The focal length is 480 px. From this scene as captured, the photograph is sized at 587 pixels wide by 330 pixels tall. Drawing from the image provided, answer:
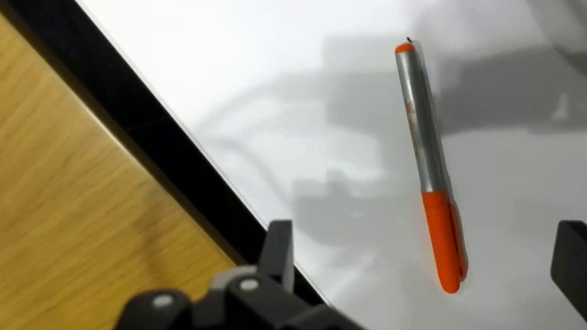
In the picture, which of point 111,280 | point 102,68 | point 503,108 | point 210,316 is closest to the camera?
point 210,316

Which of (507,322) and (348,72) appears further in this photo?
(507,322)

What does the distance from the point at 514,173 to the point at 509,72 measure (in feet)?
0.174

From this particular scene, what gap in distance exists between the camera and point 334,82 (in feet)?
0.809

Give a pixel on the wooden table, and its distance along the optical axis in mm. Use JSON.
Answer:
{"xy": [36, 208], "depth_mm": 286}

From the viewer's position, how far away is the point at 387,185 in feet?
0.854

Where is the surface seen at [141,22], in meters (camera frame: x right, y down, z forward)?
(-0.076, -0.071, 0.253)

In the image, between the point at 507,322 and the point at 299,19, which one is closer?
the point at 299,19

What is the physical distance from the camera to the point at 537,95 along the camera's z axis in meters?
0.231

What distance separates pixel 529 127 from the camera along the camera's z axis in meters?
0.237

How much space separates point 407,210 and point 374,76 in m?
0.076

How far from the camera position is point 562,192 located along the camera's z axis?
245 millimetres

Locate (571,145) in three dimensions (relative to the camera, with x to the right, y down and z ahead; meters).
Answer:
(0.141, -0.010, 0.236)

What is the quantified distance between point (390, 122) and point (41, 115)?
182 mm

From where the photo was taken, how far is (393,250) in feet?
0.897

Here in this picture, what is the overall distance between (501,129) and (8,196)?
10.70 inches

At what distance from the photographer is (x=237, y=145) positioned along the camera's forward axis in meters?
0.267

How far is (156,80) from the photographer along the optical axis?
26.2 cm

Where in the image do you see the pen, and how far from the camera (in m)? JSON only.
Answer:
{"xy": [421, 123], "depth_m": 0.241}
